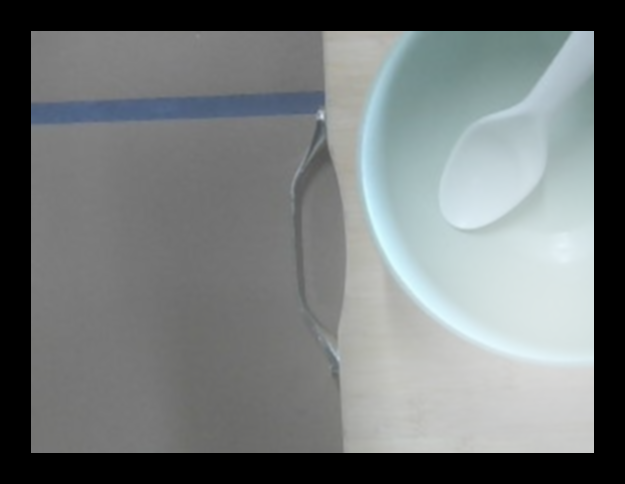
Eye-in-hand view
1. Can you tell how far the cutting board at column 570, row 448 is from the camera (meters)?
0.319
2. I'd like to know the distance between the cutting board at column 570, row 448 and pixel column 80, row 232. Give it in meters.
0.236
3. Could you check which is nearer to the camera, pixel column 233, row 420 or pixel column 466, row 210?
pixel column 466, row 210
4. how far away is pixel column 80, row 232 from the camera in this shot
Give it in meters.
0.368
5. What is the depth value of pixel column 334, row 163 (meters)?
0.330
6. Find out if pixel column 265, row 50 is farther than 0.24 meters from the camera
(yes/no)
yes
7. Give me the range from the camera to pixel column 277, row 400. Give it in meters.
0.357
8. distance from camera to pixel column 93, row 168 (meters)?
0.364
